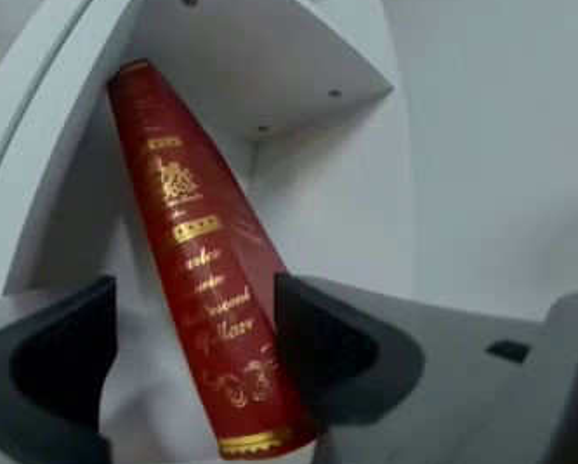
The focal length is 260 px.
<question>Distance between pixel (280, 42) and pixel (309, 46) please
(in cm) Number only.</question>
<answer>2.7</answer>
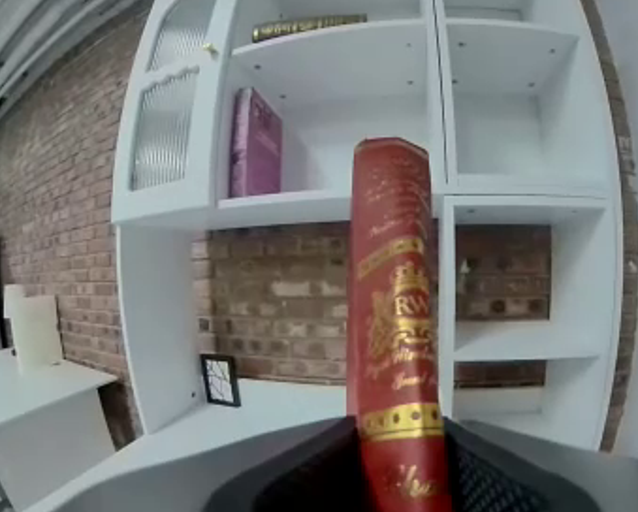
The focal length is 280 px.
<question>Distance between pixel (516, 294) and pixel (593, 456) please
(in cm) Number only.</question>
<answer>71.1</answer>
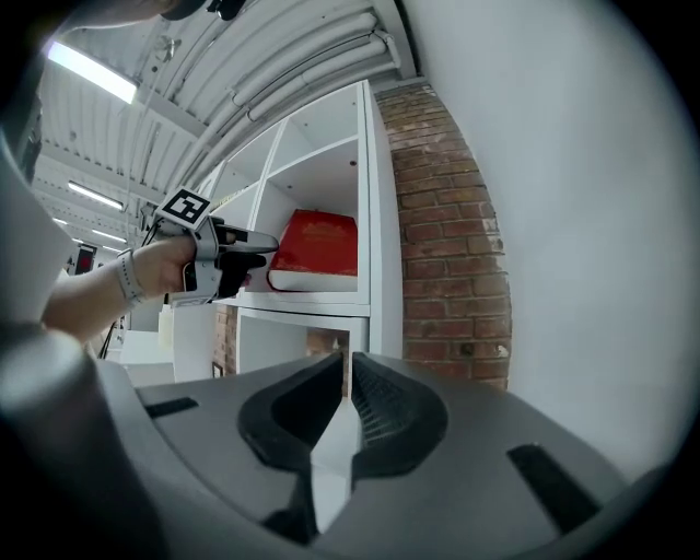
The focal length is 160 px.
<question>Distance between pixel (406, 269) and pixel (339, 235) please
(in cm) Number only.</question>
<answer>23.5</answer>
